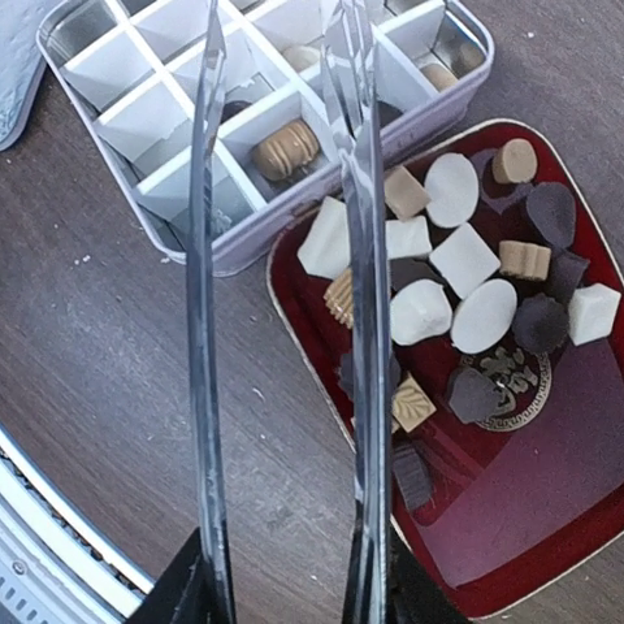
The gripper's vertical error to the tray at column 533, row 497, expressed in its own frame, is 9.1 centimeters down.
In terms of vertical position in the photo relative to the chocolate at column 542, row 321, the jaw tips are further down.
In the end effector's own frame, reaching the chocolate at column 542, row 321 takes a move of 12.1 centimeters to the right, 0.6 centimeters up and 10.8 centimeters forward.
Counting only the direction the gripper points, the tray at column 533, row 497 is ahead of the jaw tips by 8.3 centimeters.
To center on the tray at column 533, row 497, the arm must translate right.
